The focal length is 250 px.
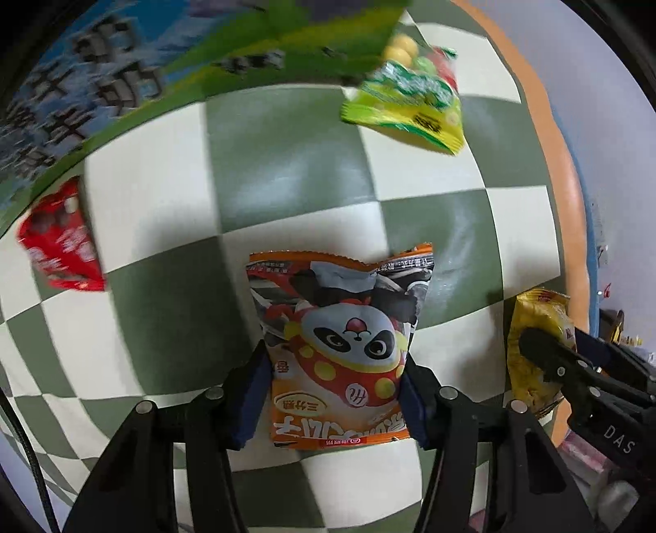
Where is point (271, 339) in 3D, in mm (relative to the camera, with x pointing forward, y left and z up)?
(83, 20, -22)

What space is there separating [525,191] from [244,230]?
170mm

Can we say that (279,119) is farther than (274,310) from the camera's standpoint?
Yes

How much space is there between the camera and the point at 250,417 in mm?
70

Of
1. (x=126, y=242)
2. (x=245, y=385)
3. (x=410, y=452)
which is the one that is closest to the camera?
(x=245, y=385)

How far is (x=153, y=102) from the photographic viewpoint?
8.6cm

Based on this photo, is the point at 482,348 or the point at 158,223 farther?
the point at 482,348

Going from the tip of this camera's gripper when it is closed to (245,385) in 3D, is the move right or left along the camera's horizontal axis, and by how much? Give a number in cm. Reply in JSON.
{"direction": "left", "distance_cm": 2.8}

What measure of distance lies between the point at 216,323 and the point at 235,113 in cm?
10.5

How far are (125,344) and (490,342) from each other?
0.21 metres

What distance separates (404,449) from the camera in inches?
4.98

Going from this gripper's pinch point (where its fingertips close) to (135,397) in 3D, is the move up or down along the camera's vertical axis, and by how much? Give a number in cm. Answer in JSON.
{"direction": "down", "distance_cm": 3.8}

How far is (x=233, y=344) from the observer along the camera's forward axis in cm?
11.1

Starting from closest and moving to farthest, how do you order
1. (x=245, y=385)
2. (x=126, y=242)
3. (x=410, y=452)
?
(x=245, y=385) → (x=126, y=242) → (x=410, y=452)

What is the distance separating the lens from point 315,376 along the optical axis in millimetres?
83

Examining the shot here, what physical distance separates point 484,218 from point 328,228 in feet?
0.29

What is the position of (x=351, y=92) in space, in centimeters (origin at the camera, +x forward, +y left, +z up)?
(10.9, -1.0, 9.7)

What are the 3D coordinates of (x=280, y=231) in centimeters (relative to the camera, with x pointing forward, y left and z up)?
(10.8, 2.2, 2.0)

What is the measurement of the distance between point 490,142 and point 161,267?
196mm

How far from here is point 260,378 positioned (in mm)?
81

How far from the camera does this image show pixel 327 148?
0.356 feet

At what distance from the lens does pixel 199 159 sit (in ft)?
0.33

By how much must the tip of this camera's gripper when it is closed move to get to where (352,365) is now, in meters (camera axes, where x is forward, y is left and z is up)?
(-0.049, -0.007, 0.004)

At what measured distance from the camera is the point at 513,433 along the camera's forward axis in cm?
4.7

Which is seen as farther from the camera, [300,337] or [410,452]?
[410,452]

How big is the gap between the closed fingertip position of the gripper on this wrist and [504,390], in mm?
129

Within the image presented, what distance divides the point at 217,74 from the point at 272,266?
0.11 m
